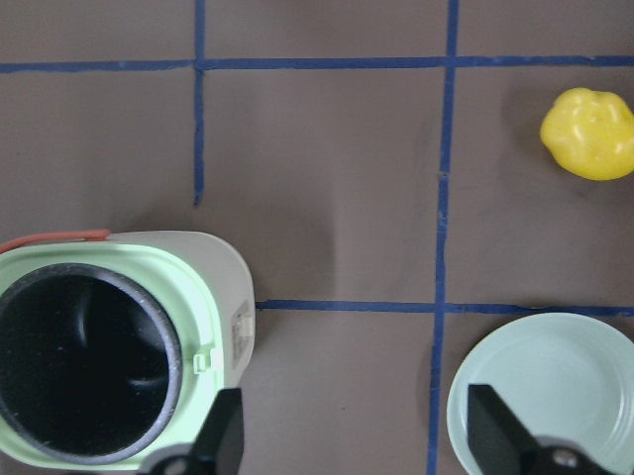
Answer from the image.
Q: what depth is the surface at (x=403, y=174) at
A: 45.4 centimeters.
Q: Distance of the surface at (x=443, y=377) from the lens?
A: 47.3 centimeters.
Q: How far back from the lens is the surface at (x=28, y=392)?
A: 32.3 centimeters.
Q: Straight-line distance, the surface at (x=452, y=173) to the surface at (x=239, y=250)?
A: 22.7 centimeters.
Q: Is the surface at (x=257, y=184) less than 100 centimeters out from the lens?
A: Yes.
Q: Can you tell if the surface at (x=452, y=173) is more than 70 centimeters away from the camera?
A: No.
